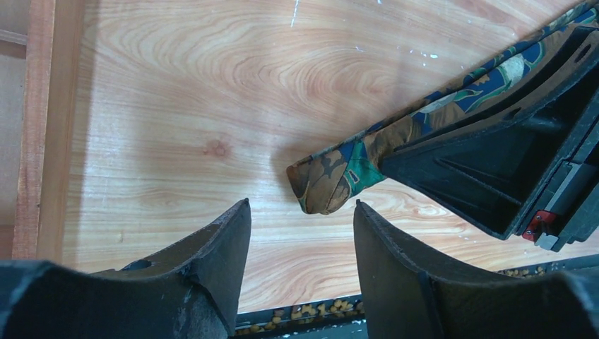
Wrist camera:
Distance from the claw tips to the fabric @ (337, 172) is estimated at 49 millimetres.
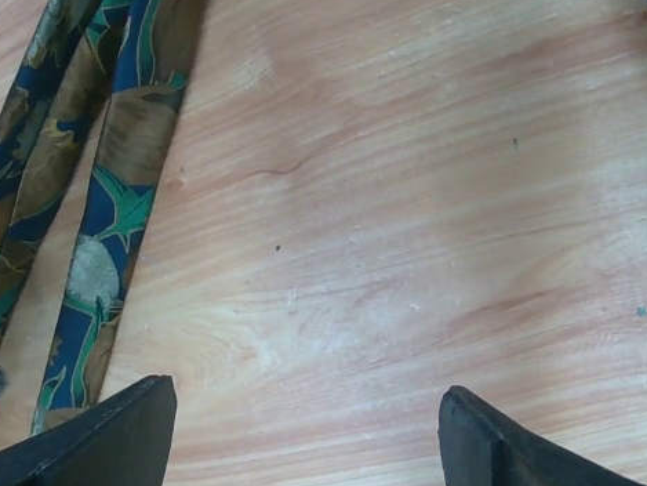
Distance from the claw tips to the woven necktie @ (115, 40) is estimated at 203 millimetres.
